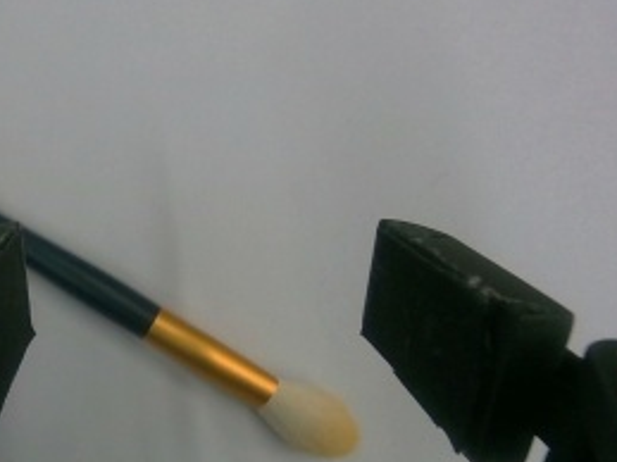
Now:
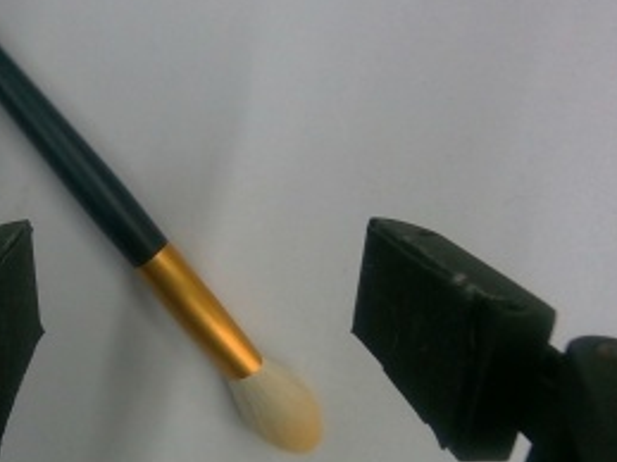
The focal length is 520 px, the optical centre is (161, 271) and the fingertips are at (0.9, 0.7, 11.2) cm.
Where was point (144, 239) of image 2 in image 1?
[140, 311]
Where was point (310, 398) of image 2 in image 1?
[335, 399]
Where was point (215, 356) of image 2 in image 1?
[235, 389]
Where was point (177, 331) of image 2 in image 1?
[194, 379]
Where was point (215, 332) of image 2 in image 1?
[227, 367]
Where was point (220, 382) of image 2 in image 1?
[248, 412]
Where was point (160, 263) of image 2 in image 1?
[161, 326]
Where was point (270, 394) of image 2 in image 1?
[297, 407]
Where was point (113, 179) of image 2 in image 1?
[98, 272]
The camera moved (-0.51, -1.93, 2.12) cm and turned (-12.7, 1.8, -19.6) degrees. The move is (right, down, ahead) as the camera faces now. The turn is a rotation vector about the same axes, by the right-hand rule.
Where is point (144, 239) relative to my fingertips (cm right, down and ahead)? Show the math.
In image 1: (140, 311)
Lens distortion: small
With the camera's turn undone = (140, 311) rotated by (12.7, -1.8, 19.6) degrees = (131, 185)
Shift in y = 185 − 239 = -54 px
Pixels from centre = 185 − 271 = -86 px
Depth = (focal length × move down − pixels from centre × move ahead) / shift = (520 × (-1.93) − (-86) × 2.12) / (-54) = (-1003.6 − (-182.32)) / (-54) = -821.28 / (-54) = 15.2 cm
Right of the camera = (x − centre x) × depth / focal length = (144 − 161) × 15.2 / 520 = -0.5 cm
Down from the camera = (y − centre y) × depth / focal length = (239 − 271) × 15.2 / 520 = -0.9 cm
From the fingertips = (right, down, depth) − fingertips = (-0.5, -0.9, 15.2) − (0.9, 0.7, 11.2) = (-1.4, -1.6, 4.0) cm
Is that point where the fingertips would close? no
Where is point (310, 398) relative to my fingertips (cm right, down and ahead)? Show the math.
In image 1: (335, 399)
Lens distortion: small
With the camera's turn undone = (335, 399) rotated by (12.7, -1.8, 19.6) degrees = (280, 328)
Shift in y = 328 − 398 = -70 px
Pixels from centre = 328 − 271 = 57 px
Depth = (focal length × move down − pixels from centre × move ahead) / shift = (520 × (-1.93) − 57 × 2.12) / (-70) = (-1003.6 − 120.84) / (-70) = -1124.44 / (-70) = 16.1 cm
Right of the camera = (x − centre x) × depth / focal length = (310 − 161) × 16.1 / 520 = 4.6 cm
Down from the camera = (y − centre y) × depth / focal length = (398 − 271) × 16.1 / 520 = 3.9 cm
From the fingertips = (right, down, depth) − fingertips = (4.6, 3.9, 16.1) − (0.9, 0.7, 11.2) = (3.7, 3.2, 4.9) cm
Is that point where the fingertips would close? no
